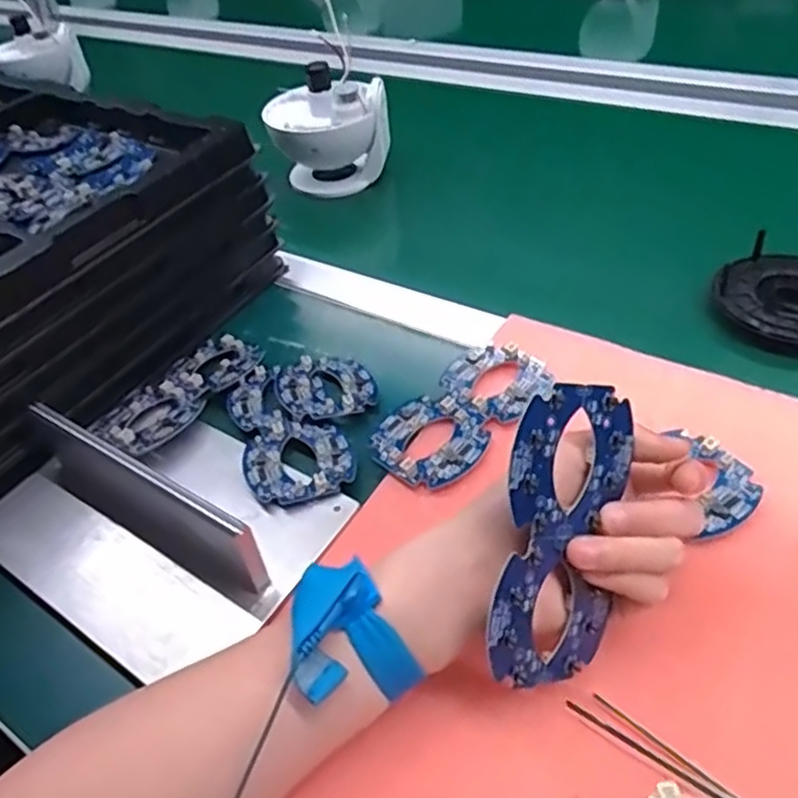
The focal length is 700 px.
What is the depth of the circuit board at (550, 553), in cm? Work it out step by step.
Edge pixels: (581, 384), (540, 685)
Real span ≈ 12.7 cm
Apparent span = √((581 - 540)² + (685 - 384)²) = 304 px
Distance from the camera = focal length · real span / apparent span = 700 · 12.7 / 304 = 29.2 cm
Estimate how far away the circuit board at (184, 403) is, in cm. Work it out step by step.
Edge pixels: (112, 444), (249, 342)
Real span ≈ 11.8 cm
Apparent span = √((249 - 112)² + (444 - 342)²) = 171 px
Distance from the camera = focal length · real span / apparent span = 700 · 11.8 / 171 = 48.3 cm
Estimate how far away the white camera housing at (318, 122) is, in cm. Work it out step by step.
Edge pixels: (323, 61), (323, 198)
Real span ≈ 13.8 cm
Apparent span = 198 - 61 = 137 px
Distance from the camera = focal length · real span / apparent span = 700 · 13.8 / 137 = 70.5 cm
